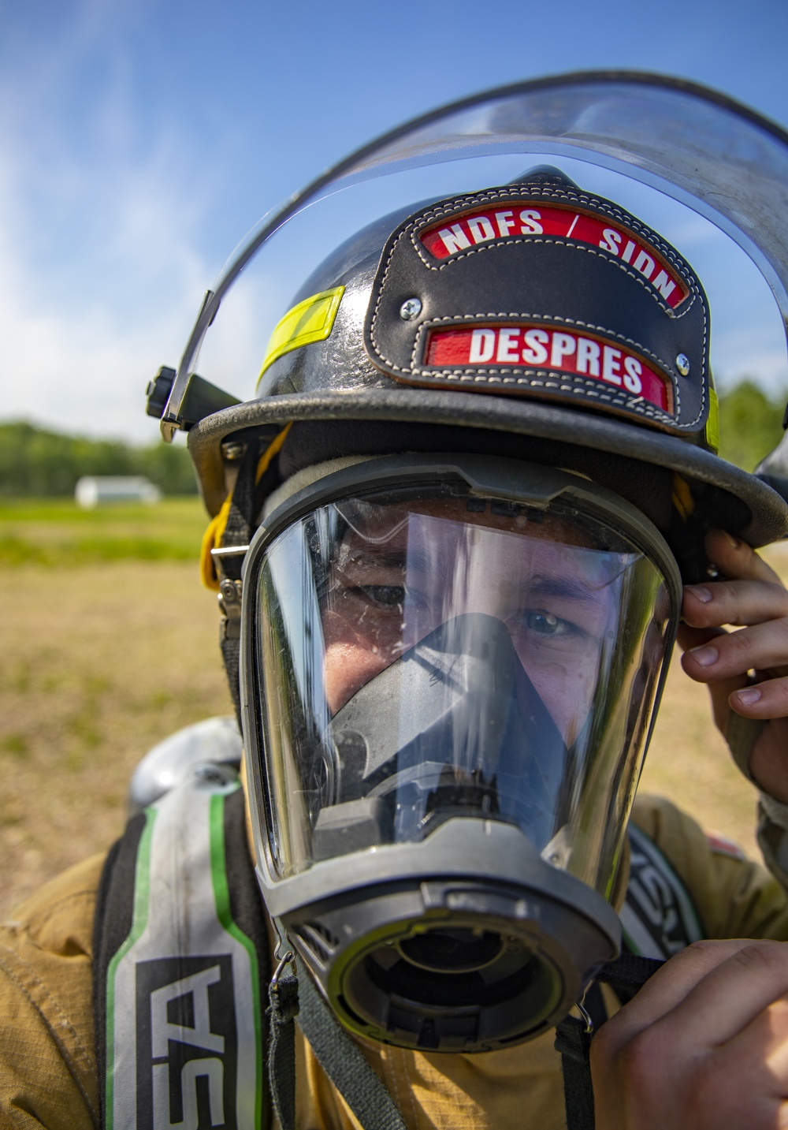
Q1. distance from camera to the full face respirator mask located at x=449, y=736?
A1. Around 33.2 centimeters.

Q2. Is the red name plate located at x=555, y=225 further away from the camera than the spot at x=719, y=861?
A2. No.

Q3. the spot at x=469, y=520 vs the spot at x=758, y=896, which is further away
A3. The spot at x=758, y=896.

Q4. Checking: how far is the spot at x=529, y=504 from my camera right now?
A4. Around 36.3 centimeters.

Q5. Let me check the distance from the full face respirator mask located at x=449, y=736 to the spot at x=758, y=896.
A5. Around 29.4 centimeters.

Q6. How distant is the red name plate located at x=555, y=225 from the spot at x=719, y=861?
A6. Around 36.8 centimeters.

